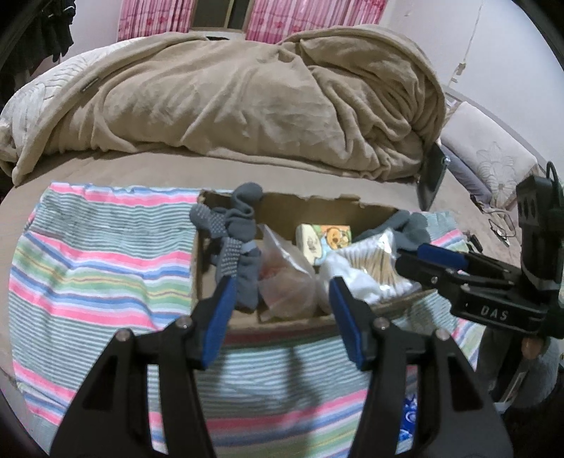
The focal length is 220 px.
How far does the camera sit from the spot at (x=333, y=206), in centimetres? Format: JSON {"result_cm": 23.9}
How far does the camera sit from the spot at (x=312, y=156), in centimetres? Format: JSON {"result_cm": 44.1}
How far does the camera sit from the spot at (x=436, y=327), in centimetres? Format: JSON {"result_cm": 22.3}
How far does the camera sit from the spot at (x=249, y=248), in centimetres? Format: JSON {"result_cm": 19.0}
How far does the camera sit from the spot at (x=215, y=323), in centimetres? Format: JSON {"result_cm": 8.0}
